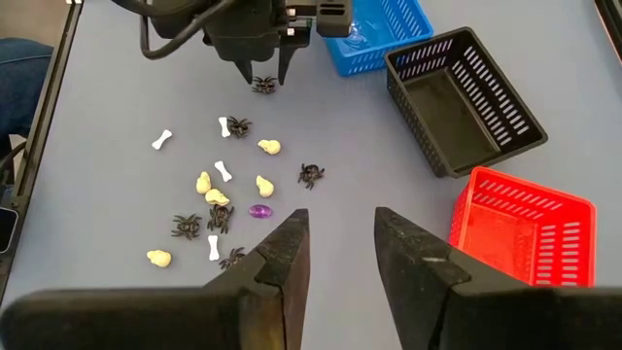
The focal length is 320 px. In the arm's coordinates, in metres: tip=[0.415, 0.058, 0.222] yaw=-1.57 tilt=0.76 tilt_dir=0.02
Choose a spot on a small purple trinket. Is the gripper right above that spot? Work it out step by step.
Small purple trinket: at (259, 210)
Going straight down, the gripper lands at: (323, 278)
Offset right in the image ≈ -0.067 m
Offset up in the image ≈ 0.069 m
Image right, in the arm's axes = (cos(yaw), sin(yaw)) = (cos(-1.57), sin(-1.57)) = (0.001, -1.000)
Image up, in the arm's axes = (-sin(yaw), cos(yaw)) = (1.000, 0.001)
Move = offset right * image right + offset up * image up = -0.067 * (0.001, -1.000) + 0.069 * (1.000, 0.001) = (0.069, 0.067) m
Goal = tip + move = (0.415, 0.058) + (0.069, 0.067) = (0.484, 0.125) m
Length of the move = sqrt(0.069^2 + 0.067^2) = 0.096 m
Lined up (within 0.02 m)? 0.096 >= 0.02, so no
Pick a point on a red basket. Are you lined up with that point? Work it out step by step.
Red basket: at (523, 225)
Going straight down, the gripper lands at: (323, 278)
Offset right in the image ≈ 0.214 m
Offset up in the image ≈ 0.055 m
Image right, in the arm's axes = (cos(yaw), sin(yaw)) = (cos(-1.57), sin(-1.57)) = (0.001, -1.000)
Image up, in the arm's axes = (-sin(yaw), cos(yaw)) = (1.000, 0.001)
Move = offset right * image right + offset up * image up = 0.214 * (0.001, -1.000) + 0.055 * (1.000, 0.001) = (0.055, -0.214) m
Goal = tip + move = (0.415, 0.058) + (0.055, -0.214) = (0.470, -0.156) m
Length of the move = sqrt(0.055^2 + (-0.214)^2) = 0.221 m
Lined up (within 0.02 m)? 0.221 >= 0.02, so no
